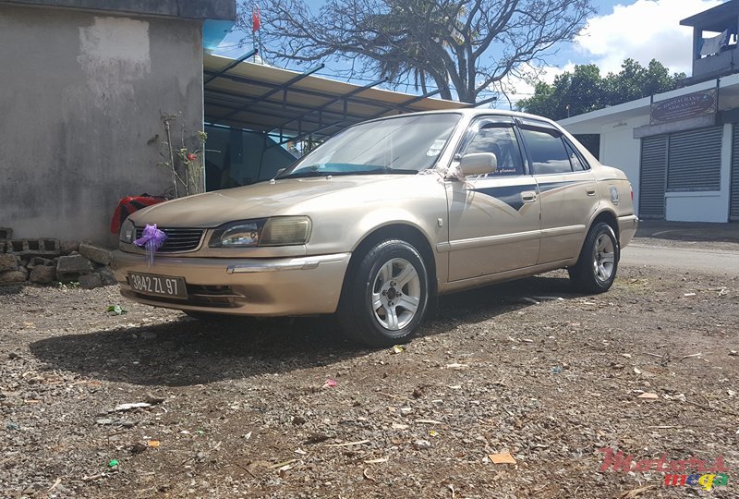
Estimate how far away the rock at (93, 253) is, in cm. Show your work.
Endpoints: (78, 249), (111, 259)
Physical size ≈ 36.4 cm
Size in pixels = sqrt((111 - 78)^2 + (259 - 249)^2) = 34 px
Focal length ≈ 640 px
Distance = focal length * physical size / size in pixels = 640 * 36.4 / 34 = 685.2 cm
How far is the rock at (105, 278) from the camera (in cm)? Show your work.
Endpoints: (97, 269), (117, 283)
Physical size ≈ 25.2 cm
Size in pixels = sqrt((117 - 97)^2 + (283 - 269)^2) = 24 px
Distance = focal length * physical size / size in pixels = 640 * 25.2 / 24 = 672.0 cm
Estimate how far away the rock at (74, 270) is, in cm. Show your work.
Endpoints: (55, 268), (93, 268)
Physical size ≈ 38.9 cm
Size in pixels = 93 - 55 = 38 px
Distance = focal length * physical size / size in pixels = 640 * 38.9 / 38 = 655.2 cm
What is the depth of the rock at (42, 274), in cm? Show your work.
Endpoints: (29, 275), (55, 275)
Physical size ≈ 26.7 cm
Size in pixels = 55 - 29 = 26 px
Distance = focal length * physical size / size in pixels = 640 * 26.7 / 26 = 657.2 cm
